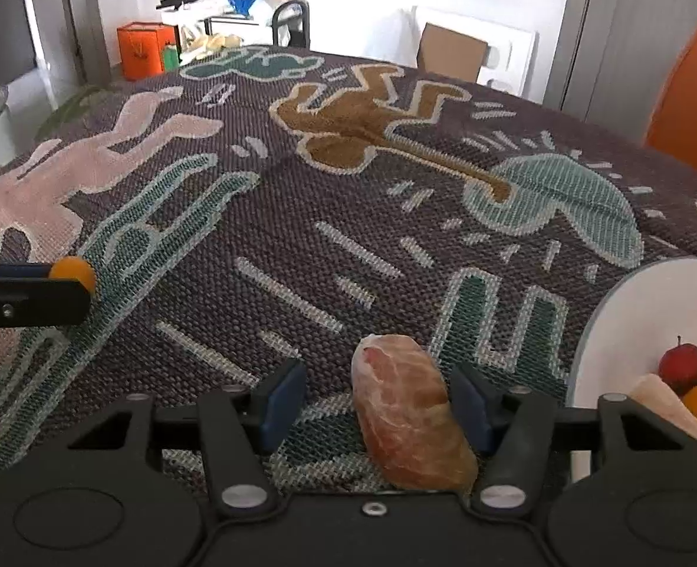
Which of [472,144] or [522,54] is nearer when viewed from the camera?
[472,144]

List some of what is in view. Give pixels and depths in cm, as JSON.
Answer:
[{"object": "small red apple-like fruit", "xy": [684, 368], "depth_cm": 13.9}, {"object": "peeled pinkish-orange citrus segment", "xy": [413, 415], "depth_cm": 14.2}, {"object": "tablecloth", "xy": [245, 206], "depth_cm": 23.6}, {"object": "white round bowl", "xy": [687, 300], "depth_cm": 15.6}]

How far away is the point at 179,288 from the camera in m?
0.20

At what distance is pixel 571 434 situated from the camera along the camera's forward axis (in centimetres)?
8.4

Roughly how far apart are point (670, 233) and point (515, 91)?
4.586 feet

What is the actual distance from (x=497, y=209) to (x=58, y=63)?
3.24 metres

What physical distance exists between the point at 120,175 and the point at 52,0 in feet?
9.56

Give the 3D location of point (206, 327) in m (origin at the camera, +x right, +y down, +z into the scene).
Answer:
(-0.062, 0.019, 0.184)

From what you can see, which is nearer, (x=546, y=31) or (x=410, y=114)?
(x=410, y=114)

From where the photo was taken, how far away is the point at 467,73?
1.41 m

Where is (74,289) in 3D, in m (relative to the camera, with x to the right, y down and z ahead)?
(-0.113, 0.004, 0.155)

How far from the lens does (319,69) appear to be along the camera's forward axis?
37.6 centimetres

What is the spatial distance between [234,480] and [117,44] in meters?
2.90

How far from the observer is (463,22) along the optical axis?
1.32m

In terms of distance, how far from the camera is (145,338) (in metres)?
0.18

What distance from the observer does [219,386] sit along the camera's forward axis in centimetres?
16.6

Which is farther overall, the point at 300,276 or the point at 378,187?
the point at 378,187

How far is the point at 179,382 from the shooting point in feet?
0.55
